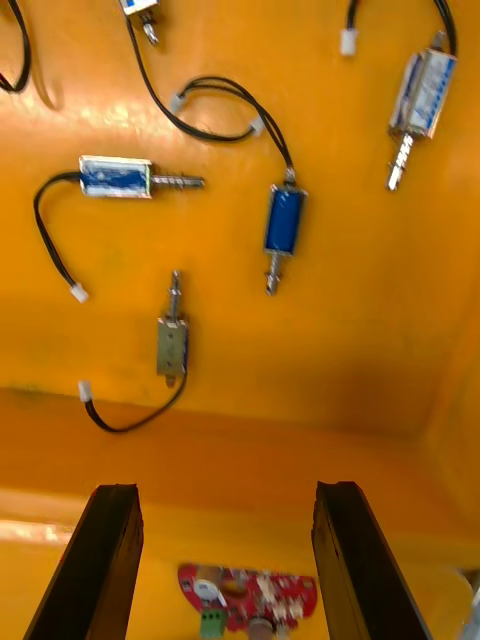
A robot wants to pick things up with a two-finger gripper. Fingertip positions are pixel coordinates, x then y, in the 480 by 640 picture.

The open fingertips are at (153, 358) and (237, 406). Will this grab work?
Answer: No

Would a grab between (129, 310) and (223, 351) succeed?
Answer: Yes

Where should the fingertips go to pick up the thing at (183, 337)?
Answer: [[139, 327], [210, 335]]

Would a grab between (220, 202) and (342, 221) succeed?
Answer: Yes

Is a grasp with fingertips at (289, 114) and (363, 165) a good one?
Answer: No

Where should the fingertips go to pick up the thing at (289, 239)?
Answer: [[241, 220], [318, 231]]

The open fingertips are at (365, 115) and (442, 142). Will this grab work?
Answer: Yes

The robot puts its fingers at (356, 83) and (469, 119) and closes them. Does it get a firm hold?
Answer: Yes

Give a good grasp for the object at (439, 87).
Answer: [[365, 116], [445, 137]]

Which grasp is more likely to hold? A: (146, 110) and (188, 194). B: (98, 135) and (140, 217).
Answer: B

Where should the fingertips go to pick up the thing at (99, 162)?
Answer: [[98, 129], [123, 222]]

